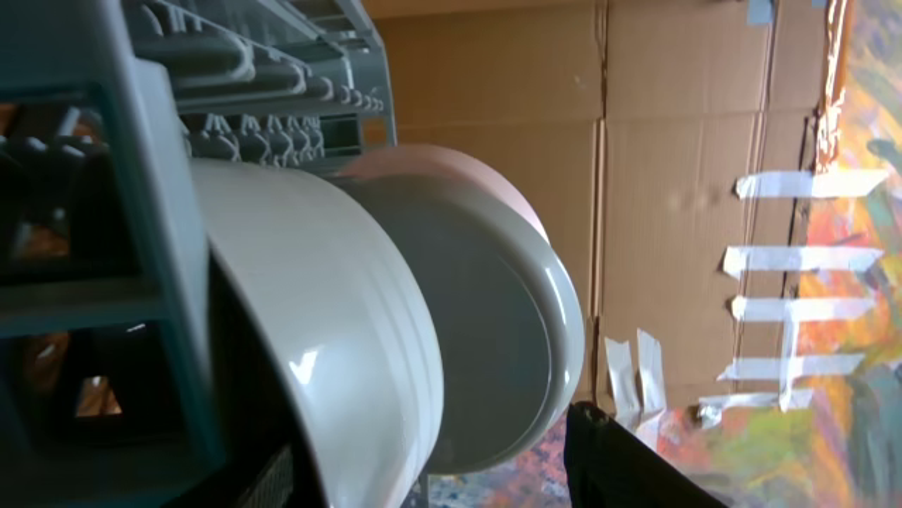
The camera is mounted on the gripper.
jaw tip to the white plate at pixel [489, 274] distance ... 13 cm.
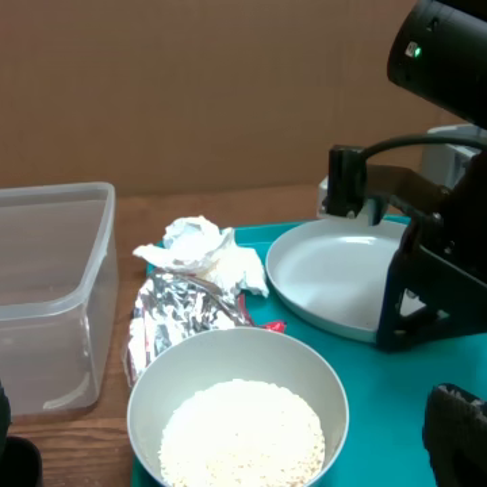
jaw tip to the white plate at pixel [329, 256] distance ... 37 cm.
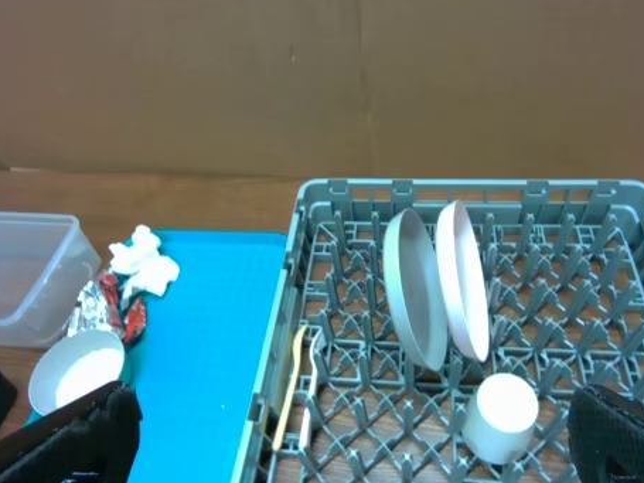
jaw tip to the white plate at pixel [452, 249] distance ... 38 cm.
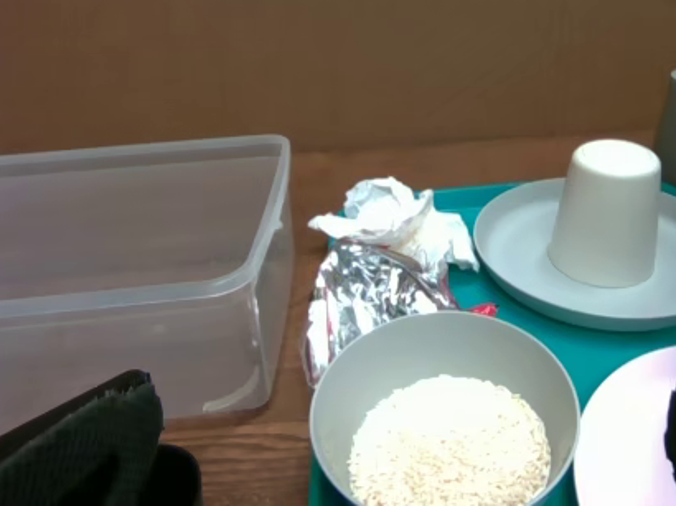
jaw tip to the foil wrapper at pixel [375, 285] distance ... 23 cm.
